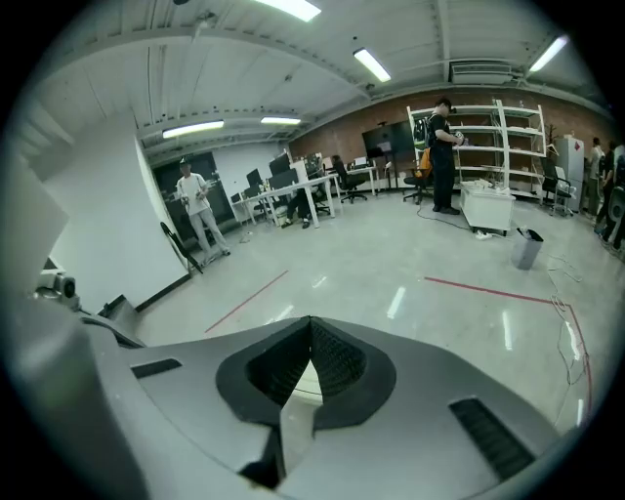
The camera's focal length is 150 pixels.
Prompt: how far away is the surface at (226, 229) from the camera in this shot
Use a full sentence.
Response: Along the camera's viewing axis, the surface at (226, 229) is 428.5 centimetres out.

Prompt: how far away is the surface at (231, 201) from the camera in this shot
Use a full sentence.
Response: Along the camera's viewing axis, the surface at (231, 201) is 429.0 centimetres out.

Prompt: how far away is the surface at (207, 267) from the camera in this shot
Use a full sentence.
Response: Along the camera's viewing axis, the surface at (207, 267) is 208.6 centimetres out.

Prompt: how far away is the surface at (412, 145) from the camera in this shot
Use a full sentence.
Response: Along the camera's viewing axis, the surface at (412, 145) is 250.5 centimetres out.

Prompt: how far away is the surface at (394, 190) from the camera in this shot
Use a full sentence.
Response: Along the camera's viewing axis, the surface at (394, 190) is 362.1 centimetres out.

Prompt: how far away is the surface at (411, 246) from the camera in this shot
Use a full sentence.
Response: Along the camera's viewing axis, the surface at (411, 246) is 125.0 centimetres out.

